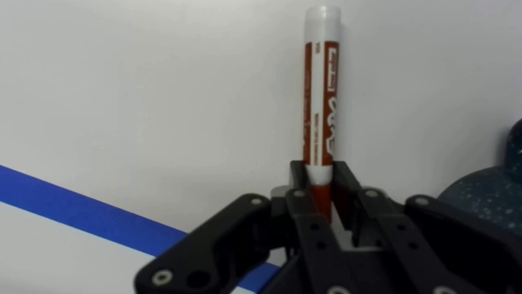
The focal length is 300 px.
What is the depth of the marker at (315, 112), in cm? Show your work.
True size ≈ 1.8 cm
Endpoints: (303, 112), (337, 113)
Size in the image = sqrt((337 - 303)^2 + (113 - 112)^2) = 34 px
Distance = focal length * true size / size in the image = 300 * 1.8 / 34 = 15.9 cm
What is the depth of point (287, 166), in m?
0.176
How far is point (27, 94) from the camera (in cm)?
17.0
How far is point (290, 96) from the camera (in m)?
0.168
